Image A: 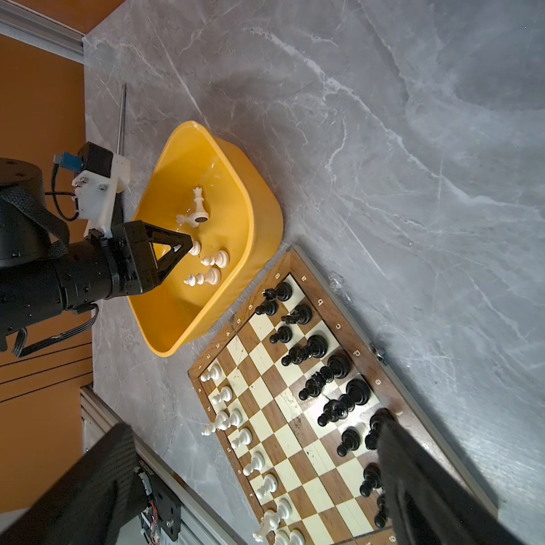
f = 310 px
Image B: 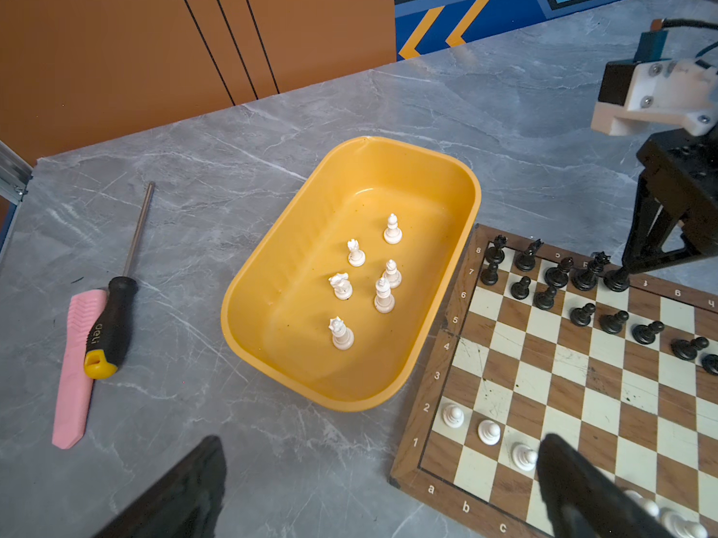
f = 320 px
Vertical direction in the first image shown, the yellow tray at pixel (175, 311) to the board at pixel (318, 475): down.
